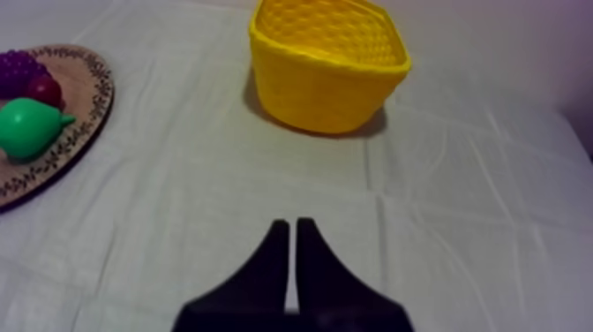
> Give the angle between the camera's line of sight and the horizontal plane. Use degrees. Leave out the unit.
47
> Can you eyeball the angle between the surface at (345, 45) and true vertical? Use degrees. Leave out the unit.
14
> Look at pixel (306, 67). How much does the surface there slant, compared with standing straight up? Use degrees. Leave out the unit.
10
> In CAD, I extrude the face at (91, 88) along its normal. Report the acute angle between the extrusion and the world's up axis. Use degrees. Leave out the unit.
3
